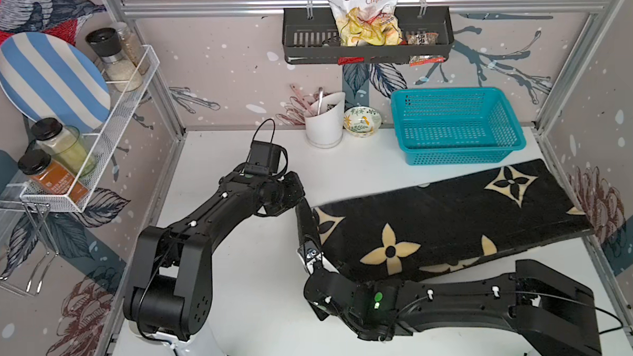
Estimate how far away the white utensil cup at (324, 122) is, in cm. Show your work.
Opposite edges: (323, 148), (326, 95)
Physical size ≈ 16.1 cm
Size in the image = √((326 - 323)² + (148 - 95)²) = 53 px
Focal length ≈ 380 px
Depth = focal length · physical size / size in the image = 380 · 16.1 / 53 = 115.4 cm
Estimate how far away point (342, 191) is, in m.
1.05
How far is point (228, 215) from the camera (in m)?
0.59
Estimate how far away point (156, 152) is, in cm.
118.9
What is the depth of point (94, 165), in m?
0.72
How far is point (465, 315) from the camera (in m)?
0.50
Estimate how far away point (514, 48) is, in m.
1.10
